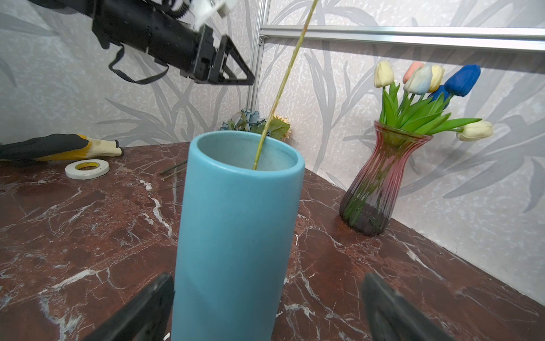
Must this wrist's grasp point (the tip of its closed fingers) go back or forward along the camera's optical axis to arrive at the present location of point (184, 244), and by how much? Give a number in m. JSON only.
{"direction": "forward", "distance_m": 0.020}

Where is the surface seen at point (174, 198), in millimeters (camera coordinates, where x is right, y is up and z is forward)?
(-193, -53, 408)

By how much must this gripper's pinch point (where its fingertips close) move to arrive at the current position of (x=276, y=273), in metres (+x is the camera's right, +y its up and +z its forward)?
(0.008, -0.008, 0.024)

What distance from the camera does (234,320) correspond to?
0.382 ft

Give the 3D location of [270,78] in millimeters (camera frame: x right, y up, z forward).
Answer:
(19, 361, 788)

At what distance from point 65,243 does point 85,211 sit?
7.0 cm

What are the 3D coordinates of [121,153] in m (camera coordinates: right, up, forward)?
(-0.382, 0.046, 0.508)

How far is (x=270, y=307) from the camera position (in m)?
0.127

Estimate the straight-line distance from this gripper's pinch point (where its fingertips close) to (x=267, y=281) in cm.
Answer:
2.4

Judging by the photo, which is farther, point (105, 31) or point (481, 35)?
point (481, 35)

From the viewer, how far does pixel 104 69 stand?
0.529m

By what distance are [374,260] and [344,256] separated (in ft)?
0.201

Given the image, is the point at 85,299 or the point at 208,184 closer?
the point at 208,184

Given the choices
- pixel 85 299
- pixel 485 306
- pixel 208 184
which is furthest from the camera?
pixel 485 306

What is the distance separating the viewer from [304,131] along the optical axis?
713 millimetres

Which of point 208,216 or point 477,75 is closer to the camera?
point 208,216

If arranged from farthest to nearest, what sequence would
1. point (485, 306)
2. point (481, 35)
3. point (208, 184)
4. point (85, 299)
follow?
point (481, 35) → point (485, 306) → point (85, 299) → point (208, 184)

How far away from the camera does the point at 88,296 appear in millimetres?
227

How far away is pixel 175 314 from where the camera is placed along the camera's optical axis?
5.37 inches

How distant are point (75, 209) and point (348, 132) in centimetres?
67.1

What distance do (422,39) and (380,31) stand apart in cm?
9.4

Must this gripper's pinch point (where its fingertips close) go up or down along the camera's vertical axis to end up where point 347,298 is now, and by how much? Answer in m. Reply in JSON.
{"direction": "down", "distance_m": 0.127}

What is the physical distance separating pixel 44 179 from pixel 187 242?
1.587 feet

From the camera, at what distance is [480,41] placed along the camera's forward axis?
0.355 meters

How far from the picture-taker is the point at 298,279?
0.980ft

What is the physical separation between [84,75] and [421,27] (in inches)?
32.46

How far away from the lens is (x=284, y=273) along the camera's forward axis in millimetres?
130
